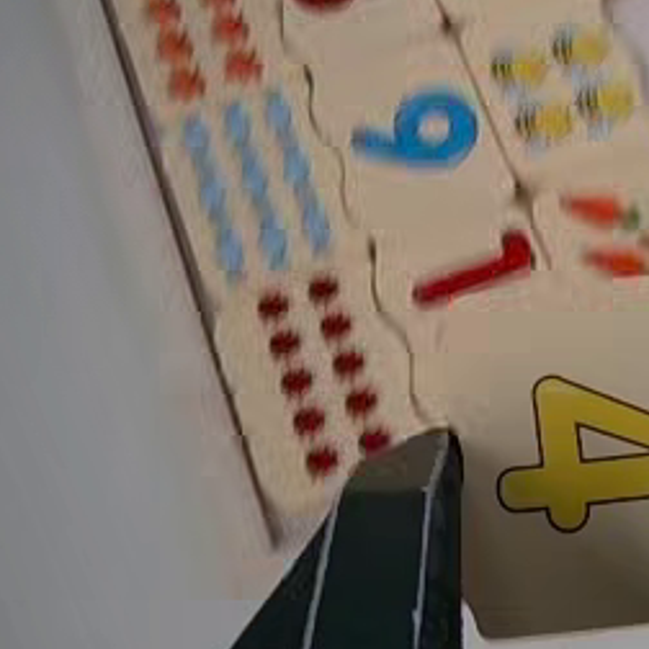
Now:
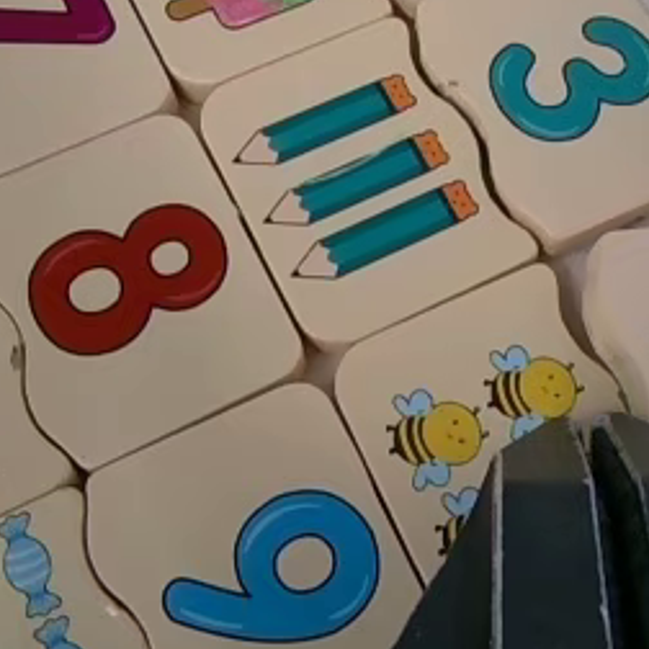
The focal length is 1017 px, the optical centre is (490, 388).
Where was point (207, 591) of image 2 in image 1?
[376, 140]
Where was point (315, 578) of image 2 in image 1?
[439, 140]
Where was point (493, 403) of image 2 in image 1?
[554, 55]
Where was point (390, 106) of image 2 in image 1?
out of view
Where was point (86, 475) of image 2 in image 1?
[312, 74]
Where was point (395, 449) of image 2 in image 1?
[493, 78]
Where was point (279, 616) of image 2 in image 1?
[416, 157]
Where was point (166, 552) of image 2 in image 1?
[355, 117]
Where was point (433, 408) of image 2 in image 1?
[518, 59]
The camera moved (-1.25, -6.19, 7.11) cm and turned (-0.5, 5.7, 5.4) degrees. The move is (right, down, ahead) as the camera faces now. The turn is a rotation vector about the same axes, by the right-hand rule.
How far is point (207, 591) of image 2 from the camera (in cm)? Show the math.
Same point in image 1: (376, 140)
Lens distortion: small
With the camera's turn undone = (376, 140) rotated by (0.5, -5.7, -5.4) degrees = (248, 143)
Disparity in y = 143 - 591 = -448 px
Pixels from centre = 143 - 388 = -245 px
Depth = (focal length · move down - pixels from centre · move ahead) / disparity = (1017 · (-6.19) - (-245) · 7.11) / (-448) = (-6295.23 - (-1741.95)) / (-448) = -4553.28 / (-448) = 10.2 cm
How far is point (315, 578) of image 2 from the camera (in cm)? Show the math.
Same point in image 1: (439, 140)
Lens distortion: small
With the camera's turn undone = (439, 140) rotated by (0.5, -5.7, -5.4) degrees = (313, 139)
Disparity in y = 139 - 578 = -439 px
Pixels from centre = 139 - 388 = -249 px
Depth = (focal length · move down - pixels from centre · move ahead) / disparity = (1017 · (-6.19) - (-249) · 7.11) / (-439) = (-6295.23 - (-1770.39)) / (-439) = -4524.84 / (-439) = 10.3 cm
